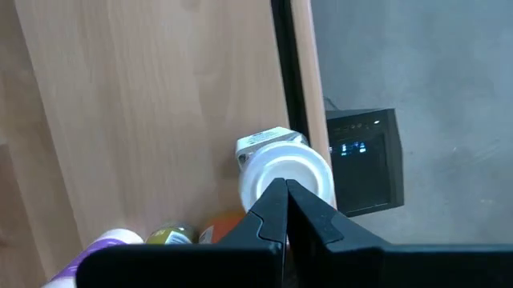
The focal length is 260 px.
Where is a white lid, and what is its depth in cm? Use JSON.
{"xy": [285, 159], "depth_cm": 11.7}
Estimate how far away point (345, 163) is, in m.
0.58
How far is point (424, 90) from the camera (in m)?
1.10
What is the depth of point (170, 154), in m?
0.22
